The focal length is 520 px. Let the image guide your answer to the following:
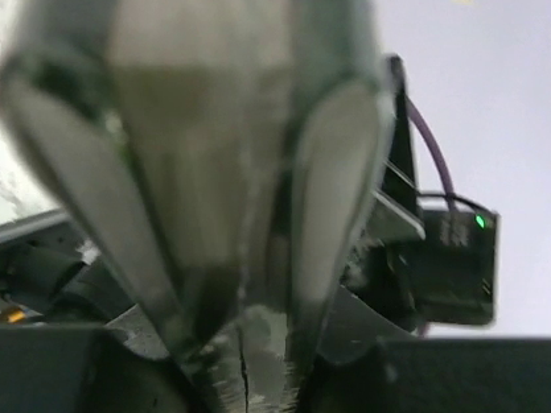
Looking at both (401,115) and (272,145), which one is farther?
(401,115)

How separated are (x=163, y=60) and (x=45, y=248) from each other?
20.44 inches

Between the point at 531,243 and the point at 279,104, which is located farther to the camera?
the point at 531,243

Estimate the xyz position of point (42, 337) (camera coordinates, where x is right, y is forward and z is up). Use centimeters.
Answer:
(-1.5, 3.4, -0.9)

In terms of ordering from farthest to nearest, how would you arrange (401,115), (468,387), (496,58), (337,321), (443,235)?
1. (496,58)
2. (443,235)
3. (401,115)
4. (337,321)
5. (468,387)

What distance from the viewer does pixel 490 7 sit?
0.624 metres

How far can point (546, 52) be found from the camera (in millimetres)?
619

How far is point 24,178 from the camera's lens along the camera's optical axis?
0.494 meters

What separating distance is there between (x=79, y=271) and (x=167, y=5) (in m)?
0.488

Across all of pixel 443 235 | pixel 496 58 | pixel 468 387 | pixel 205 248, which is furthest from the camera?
pixel 496 58

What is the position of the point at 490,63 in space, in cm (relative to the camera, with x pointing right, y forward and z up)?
(26.7, 63.7, 17.7)

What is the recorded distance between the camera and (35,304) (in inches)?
19.36

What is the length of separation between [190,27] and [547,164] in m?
0.687

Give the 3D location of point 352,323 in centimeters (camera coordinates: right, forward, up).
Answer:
(1.2, 8.3, -1.8)

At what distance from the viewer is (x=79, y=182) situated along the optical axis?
5.3 cm

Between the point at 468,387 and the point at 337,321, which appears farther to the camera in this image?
the point at 337,321

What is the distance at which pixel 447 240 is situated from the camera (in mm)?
292

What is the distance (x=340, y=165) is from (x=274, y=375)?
3.9 cm

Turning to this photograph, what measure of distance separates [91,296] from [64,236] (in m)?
0.136

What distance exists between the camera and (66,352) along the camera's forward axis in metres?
0.034

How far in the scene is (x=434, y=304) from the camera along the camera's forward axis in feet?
1.009

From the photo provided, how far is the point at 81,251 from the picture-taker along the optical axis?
60.5 centimetres

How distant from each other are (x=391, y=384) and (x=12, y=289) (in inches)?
21.01
